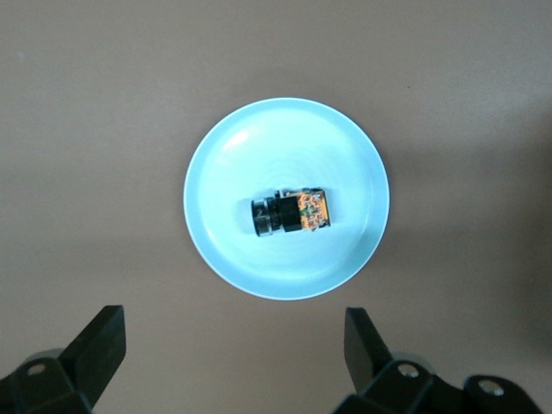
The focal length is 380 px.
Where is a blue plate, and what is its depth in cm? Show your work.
Position in the image: (277, 143)
Opposite edges: (184, 198), (388, 198)
Span in pixels = 388 - 184 = 204 px
Real span ≈ 18.5 cm
Depth = focal length × real span / span in pixels = 380 × 18.5 / 204 = 34.5 cm
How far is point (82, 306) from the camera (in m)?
0.39
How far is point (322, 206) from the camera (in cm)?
32.8
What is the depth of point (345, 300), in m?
0.37
